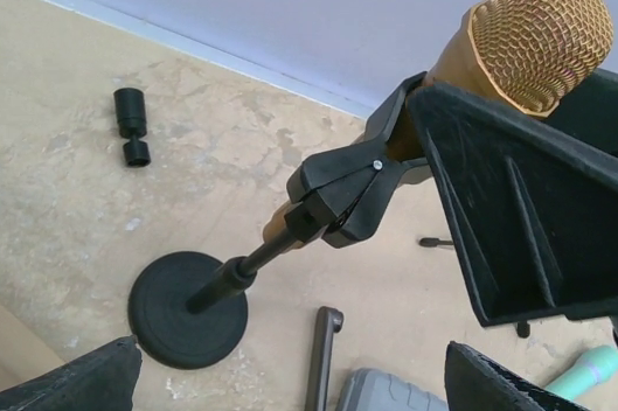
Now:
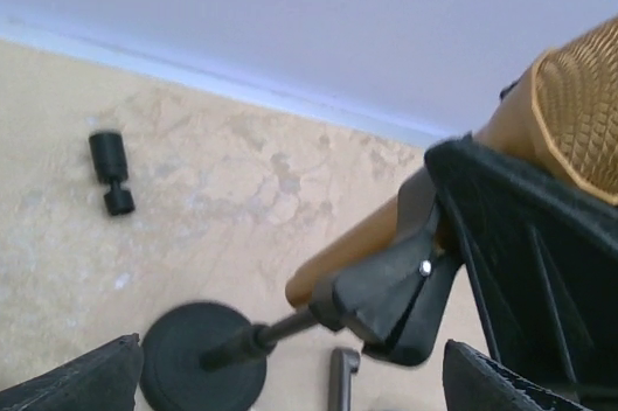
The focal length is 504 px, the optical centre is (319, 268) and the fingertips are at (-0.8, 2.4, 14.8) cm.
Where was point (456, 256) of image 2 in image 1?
[405, 164]
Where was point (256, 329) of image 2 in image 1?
[238, 261]
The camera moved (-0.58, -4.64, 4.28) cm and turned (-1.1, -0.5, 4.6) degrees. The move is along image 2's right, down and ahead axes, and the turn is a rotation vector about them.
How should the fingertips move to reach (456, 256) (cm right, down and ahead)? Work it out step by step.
In image 1: (405, 164)
Lens distortion: small
With the camera's turn undone = (405, 164) rotated by (1.1, 0.5, -4.6) degrees = (401, 147)
Shift in y = 147 - 256 = -109 px
Pixels from centre = 147 - 268 = -121 px
Depth = (focal length · move down - pixels from centre · move ahead) / shift = (504 · (-4.64) - (-121) · 4.28) / (-109) = (-2338.56 - (-517.88)) / (-109) = -1820.68 / (-109) = 16.7 cm
Right of the camera = (x - centre x) · depth / focal length = (456 - 319) · 16.7 / 504 = 4.5 cm
Down from the camera = (y - centre y) · depth / focal length = (256 - 268) · 16.7 / 504 = -0.4 cm
From the fingertips = (right, down, depth) - fingertips = (4.5, -0.4, 16.7) - (-0.8, 2.4, 14.8) = (5.3, -2.8, 1.9) cm
Is that point where the fingertips would close? no
